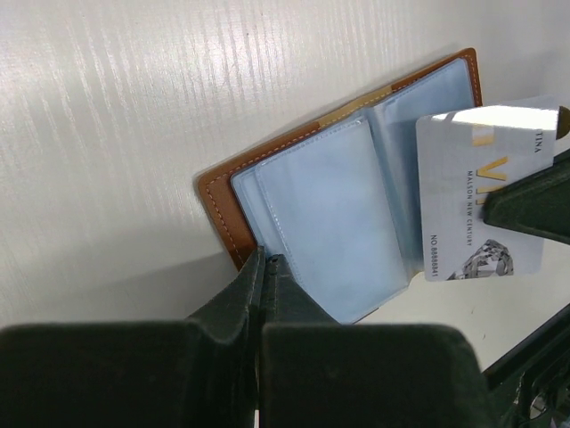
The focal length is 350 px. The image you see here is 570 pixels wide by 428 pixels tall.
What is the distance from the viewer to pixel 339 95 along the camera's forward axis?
0.519ft

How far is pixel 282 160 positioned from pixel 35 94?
0.276 ft

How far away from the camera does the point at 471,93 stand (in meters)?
0.182

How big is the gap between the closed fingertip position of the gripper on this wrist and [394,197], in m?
0.068

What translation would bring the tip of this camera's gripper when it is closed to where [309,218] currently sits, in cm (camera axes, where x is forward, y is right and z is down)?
(0.2, 1.6, -1.8)

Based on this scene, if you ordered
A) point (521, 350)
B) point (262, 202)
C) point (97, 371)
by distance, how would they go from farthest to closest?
1. point (521, 350)
2. point (262, 202)
3. point (97, 371)

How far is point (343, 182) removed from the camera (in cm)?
15.4

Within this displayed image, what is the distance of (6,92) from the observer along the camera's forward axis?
10.2 cm

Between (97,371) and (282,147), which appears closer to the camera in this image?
(97,371)

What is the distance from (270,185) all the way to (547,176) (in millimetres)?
117

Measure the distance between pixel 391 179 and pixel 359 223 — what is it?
1.04 inches

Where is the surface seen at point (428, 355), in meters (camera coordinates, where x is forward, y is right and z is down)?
(0.032, 0.013, 0.012)

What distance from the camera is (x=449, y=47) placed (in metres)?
0.185

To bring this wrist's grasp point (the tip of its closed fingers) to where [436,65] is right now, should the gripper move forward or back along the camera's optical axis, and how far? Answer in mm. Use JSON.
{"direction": "forward", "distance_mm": 24}

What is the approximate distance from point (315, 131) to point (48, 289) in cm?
11.6

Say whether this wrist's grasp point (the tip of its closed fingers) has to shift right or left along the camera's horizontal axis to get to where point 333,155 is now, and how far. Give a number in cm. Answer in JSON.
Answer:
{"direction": "right", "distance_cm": 2.6}

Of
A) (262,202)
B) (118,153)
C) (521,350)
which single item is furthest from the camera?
(521,350)

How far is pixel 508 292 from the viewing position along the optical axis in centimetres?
27.6

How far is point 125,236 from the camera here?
0.126 metres

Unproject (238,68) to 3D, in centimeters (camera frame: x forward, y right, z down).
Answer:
(13.3, -1.9, -5.7)

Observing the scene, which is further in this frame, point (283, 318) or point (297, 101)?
point (297, 101)

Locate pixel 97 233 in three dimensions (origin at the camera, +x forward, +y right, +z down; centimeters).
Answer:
(12.2, -6.7, 0.5)

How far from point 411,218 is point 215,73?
0.114m

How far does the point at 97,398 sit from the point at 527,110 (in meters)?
0.170

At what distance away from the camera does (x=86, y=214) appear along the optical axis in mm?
119

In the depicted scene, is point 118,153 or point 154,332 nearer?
point 154,332

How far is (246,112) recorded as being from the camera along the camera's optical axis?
13.9cm
